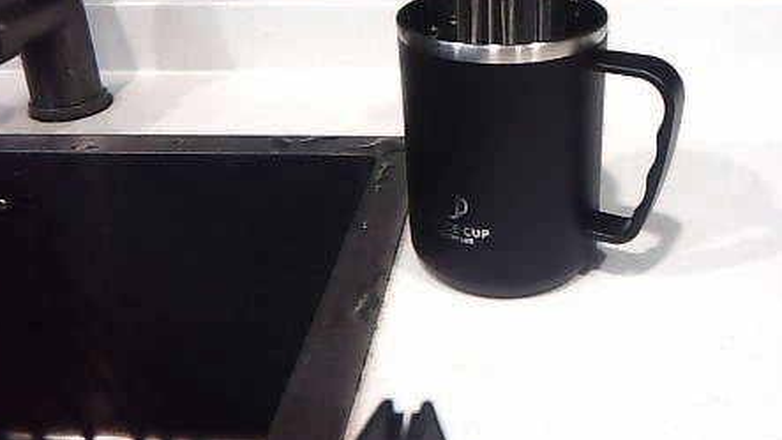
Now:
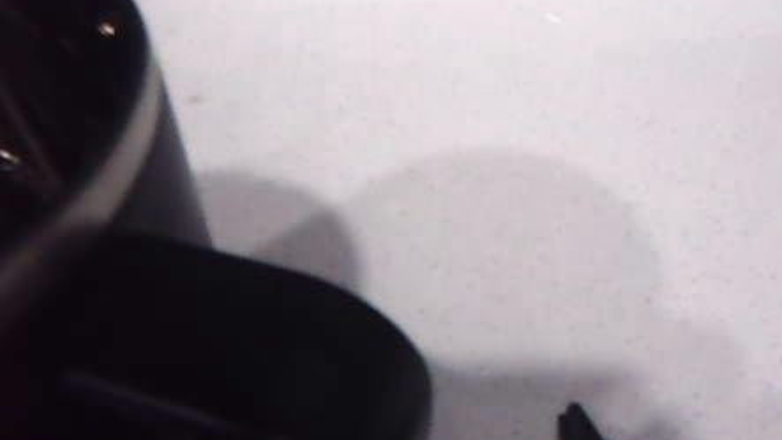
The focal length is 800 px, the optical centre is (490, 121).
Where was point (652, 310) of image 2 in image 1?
[768, 207]
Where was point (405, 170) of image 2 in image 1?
[635, 155]
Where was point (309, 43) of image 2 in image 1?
hidden
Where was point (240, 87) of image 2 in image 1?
hidden
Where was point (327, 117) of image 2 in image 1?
hidden
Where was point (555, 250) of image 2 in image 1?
[717, 186]
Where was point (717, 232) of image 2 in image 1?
out of view
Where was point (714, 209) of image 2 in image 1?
out of view
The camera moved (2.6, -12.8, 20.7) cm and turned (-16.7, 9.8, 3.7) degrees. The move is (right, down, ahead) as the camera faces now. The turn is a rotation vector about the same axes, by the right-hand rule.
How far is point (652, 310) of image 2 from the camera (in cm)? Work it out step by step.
Same point in image 1: (768, 207)
Lens distortion: small
Corrected for the turn = (768, 207) rotated by (16.7, -9.8, -3.7) degrees = (621, -41)
Disparity in y = -41 - 310 = -351 px
Pixels from centre = -41 - 121 = -162 px
Depth = (focal length × move down - pixels from centre × move ahead) / disparity = (800 × (-12.8) - (-162) × 20.7) / (-351) = (-10240 - (-3353.4)) / (-351) = -6886.6 / (-351) = 19.6 cm
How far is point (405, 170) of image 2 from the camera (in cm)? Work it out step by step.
Same point in image 1: (635, 155)
Lens distortion: small
Corrected for the turn = (635, 155) rotated by (16.7, -9.8, -3.7) degrees = (492, -87)
Disparity in y = -87 - 170 = -257 px
Pixels from centre = -87 - 121 = -208 px
Depth = (focal length × move down - pixels from centre × move ahead) / disparity = (800 × (-12.8) - (-208) × 20.7) / (-257) = (-10240 - (-4305.6)) / (-257) = -5934.4 / (-257) = 23.1 cm
